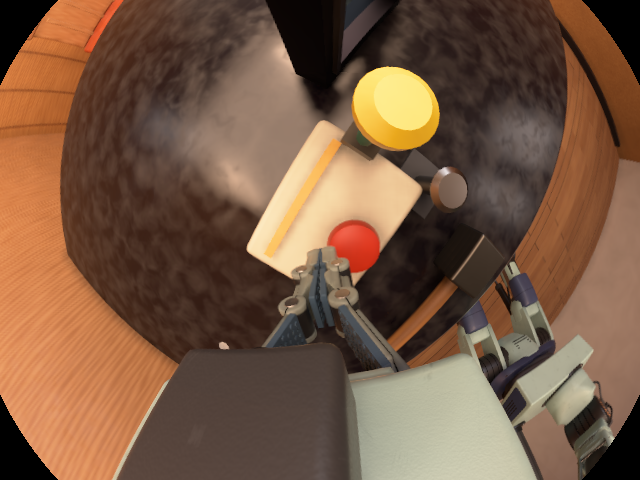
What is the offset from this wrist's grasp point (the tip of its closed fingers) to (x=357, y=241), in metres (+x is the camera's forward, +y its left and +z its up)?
(0.044, -0.035, 0.022)

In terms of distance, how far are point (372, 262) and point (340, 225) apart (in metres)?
0.05

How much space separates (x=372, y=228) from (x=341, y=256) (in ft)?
0.14

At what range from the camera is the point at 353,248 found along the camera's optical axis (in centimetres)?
21.7

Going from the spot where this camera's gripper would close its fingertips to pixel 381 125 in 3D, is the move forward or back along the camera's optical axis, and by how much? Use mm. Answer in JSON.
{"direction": "back", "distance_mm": 89}

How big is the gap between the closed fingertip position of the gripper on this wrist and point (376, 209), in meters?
0.10

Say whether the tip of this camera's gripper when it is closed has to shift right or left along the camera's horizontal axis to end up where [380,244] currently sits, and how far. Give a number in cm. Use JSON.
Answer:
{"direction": "right", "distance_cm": 6.6}

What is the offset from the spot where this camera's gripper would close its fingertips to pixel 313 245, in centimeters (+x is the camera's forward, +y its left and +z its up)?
(7.1, 1.0, 1.7)

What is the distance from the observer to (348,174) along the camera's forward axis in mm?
216

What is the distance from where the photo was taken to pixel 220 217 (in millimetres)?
299

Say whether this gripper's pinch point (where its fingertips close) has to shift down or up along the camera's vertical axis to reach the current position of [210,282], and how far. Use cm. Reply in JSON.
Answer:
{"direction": "down", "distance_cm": 5.1}

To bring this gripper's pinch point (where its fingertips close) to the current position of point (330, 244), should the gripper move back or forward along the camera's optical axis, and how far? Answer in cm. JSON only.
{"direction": "forward", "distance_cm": 5.1}

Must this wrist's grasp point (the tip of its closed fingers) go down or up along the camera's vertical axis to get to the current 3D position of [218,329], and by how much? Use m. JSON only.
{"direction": "down", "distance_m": 0.157}

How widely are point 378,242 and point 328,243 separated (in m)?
0.05

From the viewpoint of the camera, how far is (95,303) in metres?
0.37

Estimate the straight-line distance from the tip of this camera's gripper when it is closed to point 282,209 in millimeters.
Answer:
94

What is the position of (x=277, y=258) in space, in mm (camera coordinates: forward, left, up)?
(249, 50, -22)

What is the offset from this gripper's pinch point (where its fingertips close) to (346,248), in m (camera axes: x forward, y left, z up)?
(0.047, -0.024, 0.015)

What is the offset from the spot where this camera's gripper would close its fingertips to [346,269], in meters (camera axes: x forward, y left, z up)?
(-0.028, -0.015, 0.004)

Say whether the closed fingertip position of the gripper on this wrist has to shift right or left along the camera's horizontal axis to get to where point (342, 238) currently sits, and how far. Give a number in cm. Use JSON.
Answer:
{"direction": "right", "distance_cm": 2.0}
